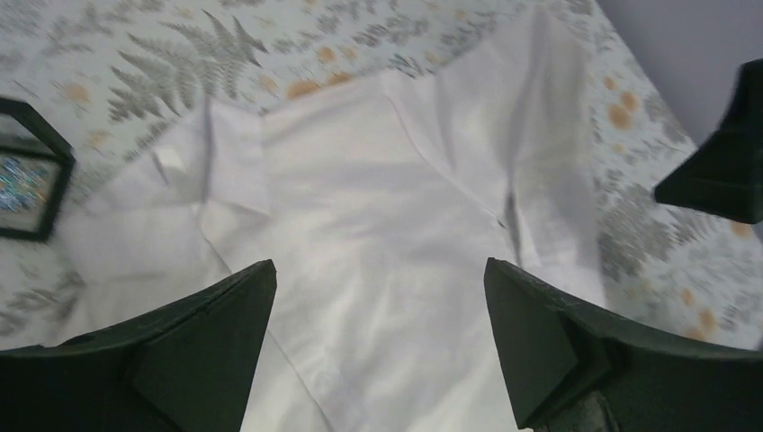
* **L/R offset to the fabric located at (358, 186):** Left by 0.9 inches
